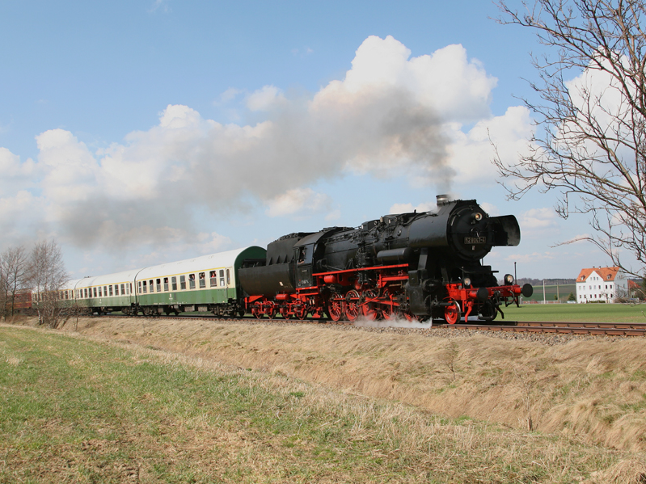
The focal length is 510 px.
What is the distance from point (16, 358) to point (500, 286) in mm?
13658

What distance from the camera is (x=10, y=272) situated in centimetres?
4943

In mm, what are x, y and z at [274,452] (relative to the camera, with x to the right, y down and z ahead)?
(-522, 2264, 5442)

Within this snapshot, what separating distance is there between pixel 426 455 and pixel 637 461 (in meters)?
2.00

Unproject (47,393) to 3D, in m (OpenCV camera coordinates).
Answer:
(-4.71, 2.58, 8.62)

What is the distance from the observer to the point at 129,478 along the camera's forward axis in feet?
15.8

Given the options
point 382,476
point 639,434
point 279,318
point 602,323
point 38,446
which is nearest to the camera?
point 382,476

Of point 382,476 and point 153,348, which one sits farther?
point 153,348

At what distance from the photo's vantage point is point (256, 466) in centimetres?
504

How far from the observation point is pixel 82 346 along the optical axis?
53.4 ft

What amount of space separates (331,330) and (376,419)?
9.30m

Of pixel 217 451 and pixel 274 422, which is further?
pixel 274 422

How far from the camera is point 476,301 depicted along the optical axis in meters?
15.4

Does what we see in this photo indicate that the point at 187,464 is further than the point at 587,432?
No

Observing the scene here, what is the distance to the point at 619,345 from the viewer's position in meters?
9.76

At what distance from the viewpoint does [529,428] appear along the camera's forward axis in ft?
26.6

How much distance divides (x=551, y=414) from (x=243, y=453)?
5520mm

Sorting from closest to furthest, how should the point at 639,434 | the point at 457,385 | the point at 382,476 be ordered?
the point at 382,476, the point at 639,434, the point at 457,385

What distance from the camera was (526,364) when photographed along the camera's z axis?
9.97 meters

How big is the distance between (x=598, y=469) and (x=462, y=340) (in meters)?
6.67

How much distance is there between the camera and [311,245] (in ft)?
70.5

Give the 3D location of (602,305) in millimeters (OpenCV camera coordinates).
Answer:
(26083, 5885, 47191)

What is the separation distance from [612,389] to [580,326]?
643 cm
